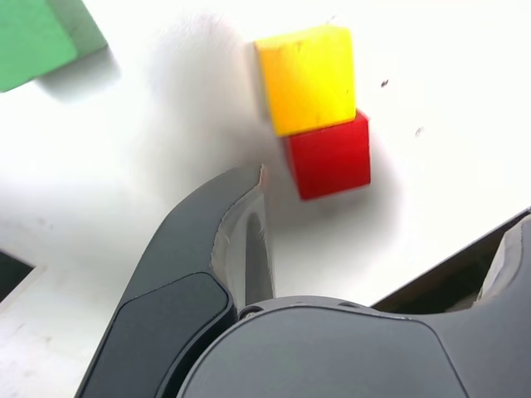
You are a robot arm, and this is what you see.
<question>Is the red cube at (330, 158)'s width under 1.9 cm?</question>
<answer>Nope</answer>
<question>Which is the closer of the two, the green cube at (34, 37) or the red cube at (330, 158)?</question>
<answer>green cube</answer>
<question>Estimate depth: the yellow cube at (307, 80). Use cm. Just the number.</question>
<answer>14.0</answer>
